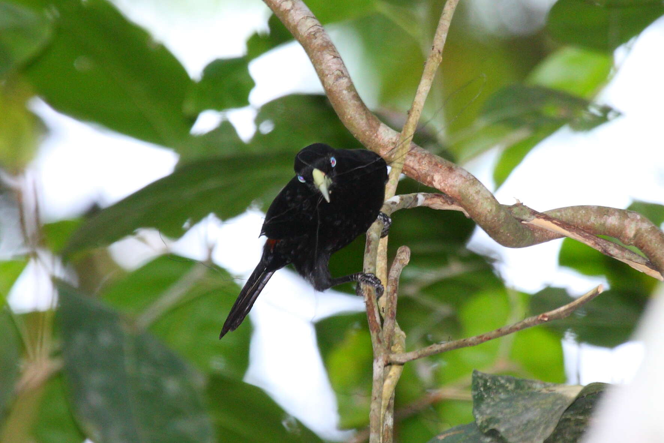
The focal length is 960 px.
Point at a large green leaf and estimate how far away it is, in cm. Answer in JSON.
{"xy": [222, 173], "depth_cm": 92.7}
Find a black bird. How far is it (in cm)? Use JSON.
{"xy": [317, 220], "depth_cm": 75.8}
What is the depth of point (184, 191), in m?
0.924
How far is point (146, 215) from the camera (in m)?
0.922
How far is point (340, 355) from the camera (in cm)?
113.4
